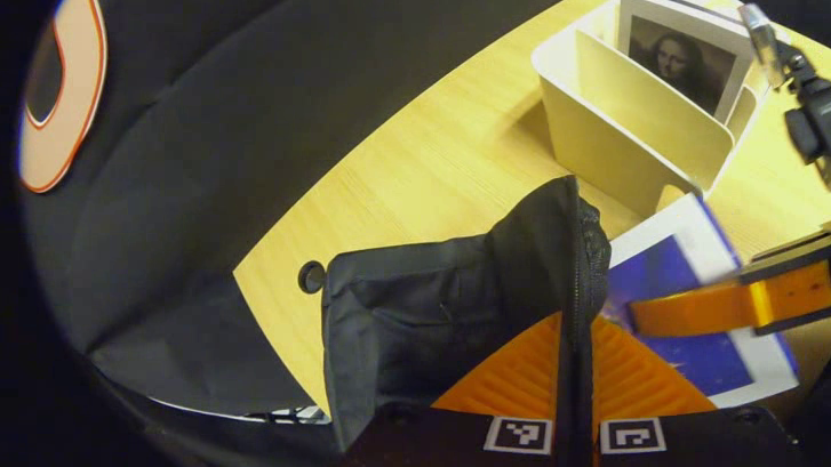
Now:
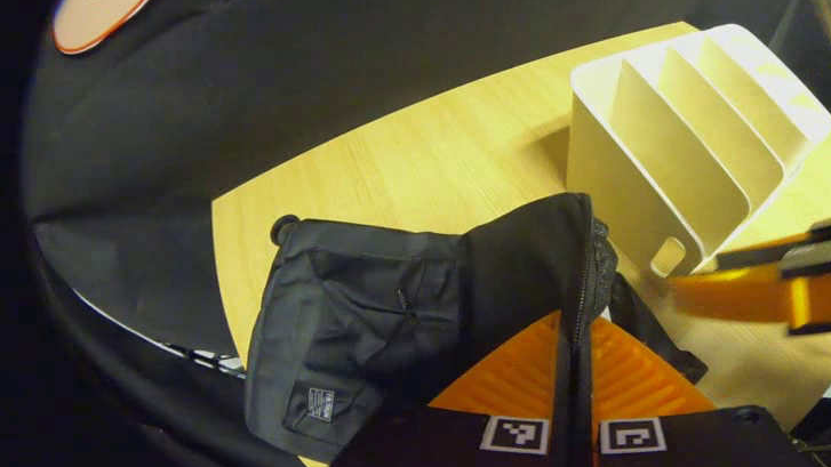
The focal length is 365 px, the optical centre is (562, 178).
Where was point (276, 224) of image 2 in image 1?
[300, 274]
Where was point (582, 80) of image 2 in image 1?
[541, 60]
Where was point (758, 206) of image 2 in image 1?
[740, 133]
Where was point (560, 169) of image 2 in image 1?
[546, 143]
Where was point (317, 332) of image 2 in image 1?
[380, 359]
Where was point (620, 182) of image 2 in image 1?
[605, 144]
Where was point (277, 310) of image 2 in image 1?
[339, 346]
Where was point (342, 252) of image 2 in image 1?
[381, 278]
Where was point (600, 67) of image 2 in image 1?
[555, 43]
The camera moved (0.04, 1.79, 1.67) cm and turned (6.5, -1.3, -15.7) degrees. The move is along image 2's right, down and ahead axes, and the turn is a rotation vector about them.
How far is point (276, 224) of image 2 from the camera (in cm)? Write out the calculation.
Match in image 1: (300, 274)
Lens distortion: too large to triangulate
Estimated depth: about 41.7 cm
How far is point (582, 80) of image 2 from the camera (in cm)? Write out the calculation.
Match in image 1: (541, 60)
Lens distortion: too large to triangulate
Estimated depth: about 38.9 cm
